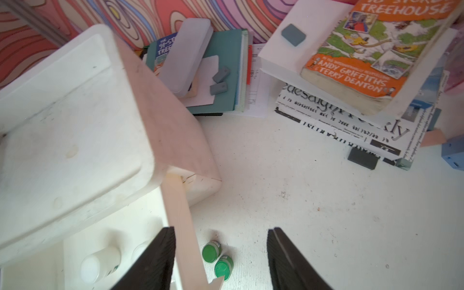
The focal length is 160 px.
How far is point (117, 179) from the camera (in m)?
0.172
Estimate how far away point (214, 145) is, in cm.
41.8
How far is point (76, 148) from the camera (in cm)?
19.8
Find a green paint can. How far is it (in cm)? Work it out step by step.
Position in the image: (211, 251)
Edge pixels: (205, 245), (217, 257)
Size in pixels = √((217 - 205)² + (257 - 245)²) = 17 px
Real size ≈ 3.3 cm
Depth = focal length · real size / size in pixels = 160 · 3.3 / 17 = 31.1 cm
